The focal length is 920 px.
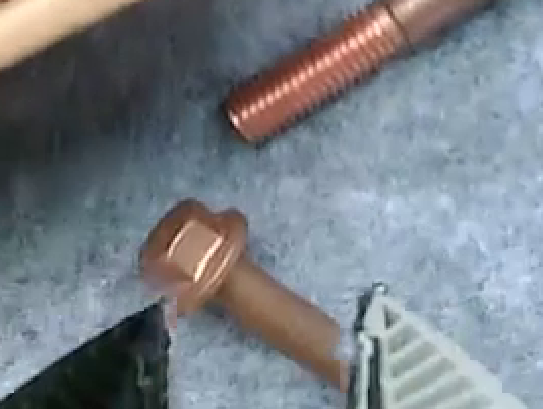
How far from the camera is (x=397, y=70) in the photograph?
148 millimetres

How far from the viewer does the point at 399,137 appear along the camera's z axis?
0.499 ft

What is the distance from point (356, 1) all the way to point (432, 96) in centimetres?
2.0

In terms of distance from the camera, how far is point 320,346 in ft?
0.515

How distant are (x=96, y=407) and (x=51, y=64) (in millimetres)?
61

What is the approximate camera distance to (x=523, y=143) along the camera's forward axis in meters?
0.154

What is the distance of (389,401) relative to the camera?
0.342 feet

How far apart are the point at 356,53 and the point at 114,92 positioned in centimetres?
3.9

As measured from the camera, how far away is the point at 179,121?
0.489 feet

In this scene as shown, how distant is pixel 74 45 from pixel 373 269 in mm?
63

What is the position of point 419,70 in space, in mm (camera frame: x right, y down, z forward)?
(24, -22, 149)

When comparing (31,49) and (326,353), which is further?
(326,353)

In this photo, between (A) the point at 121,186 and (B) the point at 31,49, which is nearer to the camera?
(B) the point at 31,49

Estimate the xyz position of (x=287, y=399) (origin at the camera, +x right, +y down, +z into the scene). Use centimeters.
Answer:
(0.3, 3.5, 16.6)

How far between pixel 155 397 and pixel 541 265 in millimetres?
75

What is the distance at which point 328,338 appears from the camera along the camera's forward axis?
0.157m

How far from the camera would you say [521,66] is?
150mm

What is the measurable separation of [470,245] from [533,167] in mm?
16

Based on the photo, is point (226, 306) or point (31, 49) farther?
point (226, 306)

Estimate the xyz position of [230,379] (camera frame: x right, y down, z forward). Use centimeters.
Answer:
(-0.7, 3.1, 16.4)

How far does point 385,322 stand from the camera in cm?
11.9
